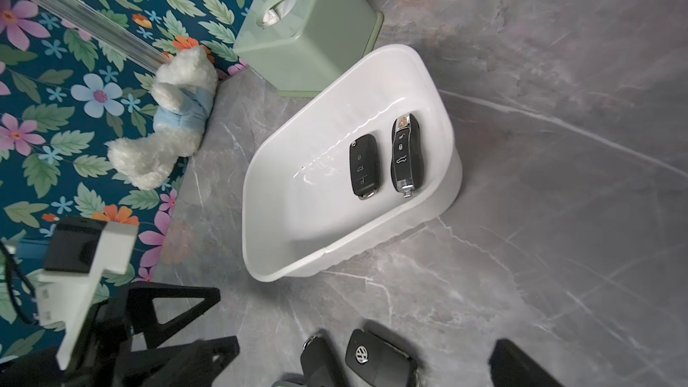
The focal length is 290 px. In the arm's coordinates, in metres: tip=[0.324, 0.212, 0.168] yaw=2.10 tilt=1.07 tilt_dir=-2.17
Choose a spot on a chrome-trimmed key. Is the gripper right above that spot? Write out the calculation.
Chrome-trimmed key: pixel (405, 151)
Going straight down, the gripper lands at: (479, 349)
Gap right in the picture ≈ -0.030 m
Gap up in the picture ≈ 0.157 m
Picture right, in the arm's axes = (cos(yaw), sin(yaw)) = (cos(2.10), sin(2.10)) = (-0.505, 0.863)
Picture up, in the arm's axes = (-sin(yaw), cos(yaw)) = (-0.863, -0.505)
Move = gap right · picture right + gap up · picture up = -0.030 · (-0.505, 0.863) + 0.157 · (-0.863, -0.505) = (-0.120, -0.105) m
New position = tip + move = (0.324, 0.212) + (-0.120, -0.105) = (0.204, 0.107) m
Length of the move = √((-0.120)² + (-0.105)²) = 0.159 m
Lined up (within 0.02 m)? 0.159 ≥ 0.02, so no
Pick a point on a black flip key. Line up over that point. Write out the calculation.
Black flip key: pixel (363, 166)
Going straight down, the gripper lands at: (479, 349)
Gap right in the picture ≈ -0.077 m
Gap up in the picture ≈ 0.159 m
Picture right, in the arm's axes = (cos(yaw), sin(yaw)) = (cos(2.10), sin(2.10)) = (-0.505, 0.863)
Picture up, in the arm's axes = (-sin(yaw), cos(yaw)) = (-0.863, -0.505)
Move = gap right · picture right + gap up · picture up = -0.077 · (-0.505, 0.863) + 0.159 · (-0.863, -0.505) = (-0.098, -0.147) m
New position = tip + move = (0.324, 0.212) + (-0.098, -0.147) = (0.226, 0.065) m
Length of the move = √((-0.098)² + (-0.147)²) = 0.177 m
Lined up before moving (within 0.02 m)? 0.177 ≥ 0.02, so no
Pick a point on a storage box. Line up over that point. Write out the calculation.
Storage box: pixel (302, 218)
Going straight down, the gripper lands at: (479, 349)
Gap right in the picture ≈ -0.181 m
Gap up in the picture ≈ 0.132 m
Picture right, in the arm's axes = (cos(yaw), sin(yaw)) = (cos(2.10), sin(2.10)) = (-0.505, 0.863)
Picture up, in the arm's axes = (-sin(yaw), cos(yaw)) = (-0.863, -0.505)
Move = gap right · picture right + gap up · picture up = -0.181 · (-0.505, 0.863) + 0.132 · (-0.863, -0.505) = (-0.023, -0.223) m
New position = tip + move = (0.324, 0.212) + (-0.023, -0.223) = (0.301, -0.011) m
Length of the move = √((-0.023)² + (-0.223)²) = 0.224 m
Lined up before moving (within 0.02 m)? 0.224 ≥ 0.02, so no
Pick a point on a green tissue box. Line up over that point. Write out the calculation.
Green tissue box: pixel (311, 37)
Going straight down, the gripper lands at: (479, 349)
Gap right in the picture ≈ -0.100 m
Gap up in the picture ≈ 0.293 m
Picture right, in the arm's axes = (cos(yaw), sin(yaw)) = (cos(2.10), sin(2.10)) = (-0.505, 0.863)
Picture up, in the arm's axes = (-sin(yaw), cos(yaw)) = (-0.863, -0.505)
Move = gap right · picture right + gap up · picture up = -0.100 · (-0.505, 0.863) + 0.293 · (-0.863, -0.505) = (-0.202, -0.234) m
New position = tip + move = (0.324, 0.212) + (-0.202, -0.234) = (0.122, -0.022) m
Length of the move = √((-0.202)² + (-0.234)²) = 0.309 m
Lined up before moving (within 0.02 m)? 0.309 ≥ 0.02, so no
